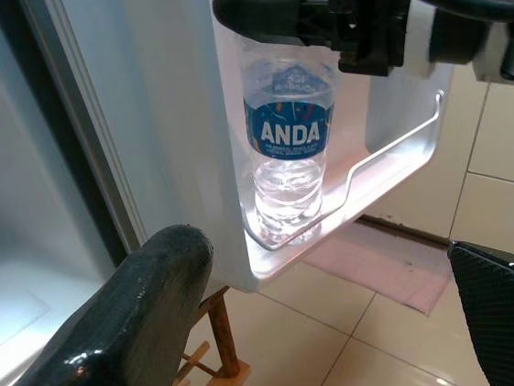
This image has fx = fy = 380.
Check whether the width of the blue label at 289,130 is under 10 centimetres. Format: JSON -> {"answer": true}
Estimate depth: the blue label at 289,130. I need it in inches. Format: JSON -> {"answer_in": 10.2}
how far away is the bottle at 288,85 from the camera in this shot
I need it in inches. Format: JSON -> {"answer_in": 9.5}
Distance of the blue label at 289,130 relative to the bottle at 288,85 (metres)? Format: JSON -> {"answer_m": 0.031}
